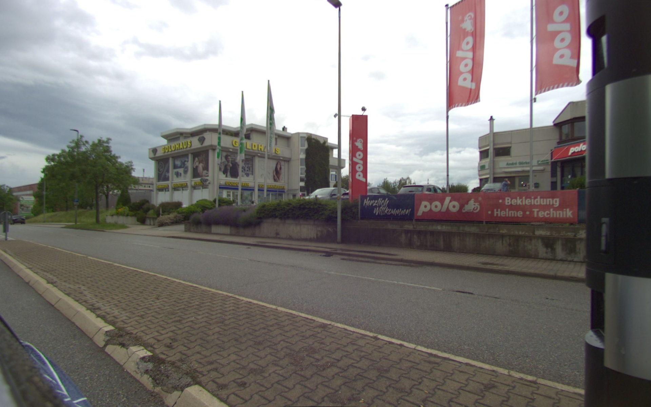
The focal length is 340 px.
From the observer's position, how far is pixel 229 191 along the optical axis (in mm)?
43301

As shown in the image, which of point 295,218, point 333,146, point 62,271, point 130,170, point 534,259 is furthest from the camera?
point 333,146

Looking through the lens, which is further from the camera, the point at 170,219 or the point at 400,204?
the point at 170,219

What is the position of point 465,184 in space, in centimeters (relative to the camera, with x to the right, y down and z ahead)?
(1239, -150, 2892)

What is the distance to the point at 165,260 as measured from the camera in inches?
392

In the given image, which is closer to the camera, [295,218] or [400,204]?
[400,204]

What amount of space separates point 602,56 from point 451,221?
1138cm

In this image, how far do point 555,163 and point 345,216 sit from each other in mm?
21392

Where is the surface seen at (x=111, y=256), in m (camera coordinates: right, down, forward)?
(-6.61, 1.67, 10.70)

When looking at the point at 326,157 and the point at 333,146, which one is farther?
the point at 333,146

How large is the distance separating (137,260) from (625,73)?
11037mm

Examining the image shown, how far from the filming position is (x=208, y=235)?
2052 centimetres

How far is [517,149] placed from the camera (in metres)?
31.7

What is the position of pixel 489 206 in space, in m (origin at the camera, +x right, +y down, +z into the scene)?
(5.60, 0.14, 11.20)

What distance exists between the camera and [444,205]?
12.2m

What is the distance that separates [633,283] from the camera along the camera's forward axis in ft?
23.5

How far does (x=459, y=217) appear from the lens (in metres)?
11.8

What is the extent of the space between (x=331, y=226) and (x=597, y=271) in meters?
9.44

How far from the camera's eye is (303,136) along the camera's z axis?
50.1m

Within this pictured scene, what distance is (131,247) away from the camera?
14.2m

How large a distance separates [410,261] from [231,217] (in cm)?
1225

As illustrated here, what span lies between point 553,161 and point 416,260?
23.1 metres

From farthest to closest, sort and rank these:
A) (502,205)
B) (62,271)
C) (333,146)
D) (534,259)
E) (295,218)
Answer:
(333,146)
(295,218)
(502,205)
(534,259)
(62,271)
